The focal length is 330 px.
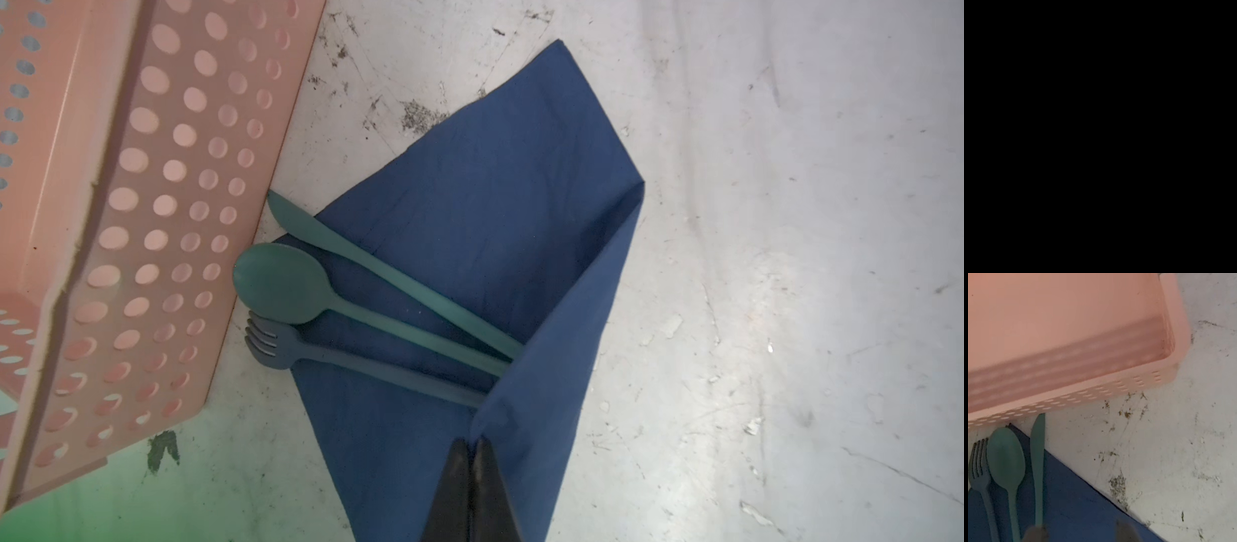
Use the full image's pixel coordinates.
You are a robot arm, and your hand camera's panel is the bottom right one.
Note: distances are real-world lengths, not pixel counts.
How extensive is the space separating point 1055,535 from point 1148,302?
0.715 feet

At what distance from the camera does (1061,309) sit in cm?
33.7

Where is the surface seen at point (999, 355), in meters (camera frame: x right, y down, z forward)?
(-0.113, -0.054, 0.347)

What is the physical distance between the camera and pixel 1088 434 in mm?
314

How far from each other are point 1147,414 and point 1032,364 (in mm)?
127

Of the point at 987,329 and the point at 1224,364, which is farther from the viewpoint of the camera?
the point at 987,329

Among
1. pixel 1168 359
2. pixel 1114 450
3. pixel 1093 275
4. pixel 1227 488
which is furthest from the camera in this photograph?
pixel 1093 275

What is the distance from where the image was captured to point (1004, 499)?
1.058 ft

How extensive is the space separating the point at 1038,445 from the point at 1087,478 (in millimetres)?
56

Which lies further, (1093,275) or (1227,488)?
(1093,275)

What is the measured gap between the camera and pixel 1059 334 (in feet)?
1.094

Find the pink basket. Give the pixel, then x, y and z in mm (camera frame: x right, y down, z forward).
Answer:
[1048,306], at (-59, -104, 341)

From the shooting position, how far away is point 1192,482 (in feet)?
0.938

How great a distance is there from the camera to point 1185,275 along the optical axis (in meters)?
0.311

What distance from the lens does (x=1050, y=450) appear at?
0.322 meters

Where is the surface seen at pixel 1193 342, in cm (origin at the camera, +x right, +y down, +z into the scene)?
(8.2, -5.7, 30.0)

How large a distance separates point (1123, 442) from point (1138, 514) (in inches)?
2.22

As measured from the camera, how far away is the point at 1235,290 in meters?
0.297
